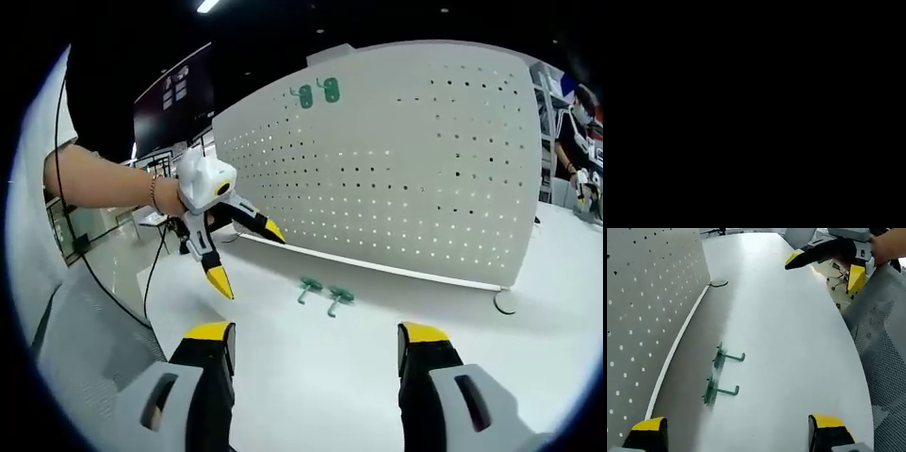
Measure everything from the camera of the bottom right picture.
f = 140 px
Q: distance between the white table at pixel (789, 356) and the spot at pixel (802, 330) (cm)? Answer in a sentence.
The white table at pixel (789, 356) and the spot at pixel (802, 330) sit about 6.9 cm from each other.
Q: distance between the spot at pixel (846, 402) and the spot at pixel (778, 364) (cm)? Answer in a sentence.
The spot at pixel (846, 402) and the spot at pixel (778, 364) sit about 12.6 cm from each other.
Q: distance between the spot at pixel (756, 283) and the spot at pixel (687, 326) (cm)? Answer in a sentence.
The spot at pixel (756, 283) and the spot at pixel (687, 326) sit about 23.0 cm from each other.
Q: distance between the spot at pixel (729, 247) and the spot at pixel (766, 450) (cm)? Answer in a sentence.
The spot at pixel (729, 247) and the spot at pixel (766, 450) sit about 100.0 cm from each other.
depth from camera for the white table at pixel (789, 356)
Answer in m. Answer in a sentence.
The distance from the camera to the white table at pixel (789, 356) is 0.227 m.
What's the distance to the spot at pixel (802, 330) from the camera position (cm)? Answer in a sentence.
The depth of the spot at pixel (802, 330) is 26.6 cm.
